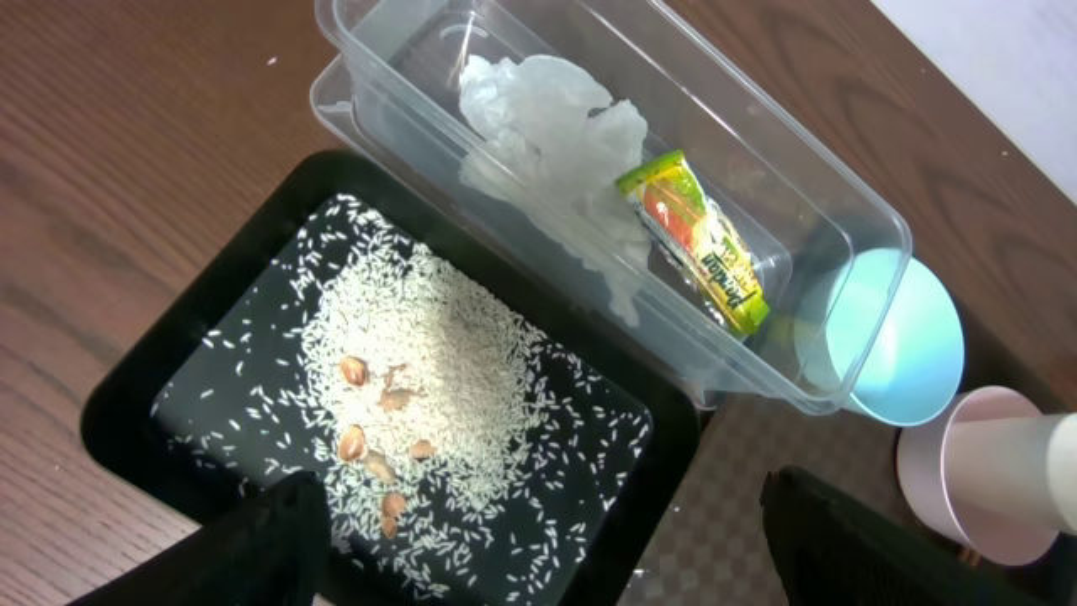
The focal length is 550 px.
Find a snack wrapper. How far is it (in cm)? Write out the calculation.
Location: (690, 228)
Edges: (646, 165), (758, 327)
Apparent span = sqrt((758 - 646)**2 + (327 - 165)**2) = 197 px
True span ~ 13.4 cm
Distance from the camera = focal length * true span / apparent span = 550 * 13.4 / 197 = 37.4 cm
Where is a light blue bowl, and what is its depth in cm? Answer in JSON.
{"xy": [914, 364], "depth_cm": 39.7}
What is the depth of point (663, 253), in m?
0.368
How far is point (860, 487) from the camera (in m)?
0.396
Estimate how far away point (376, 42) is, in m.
0.292
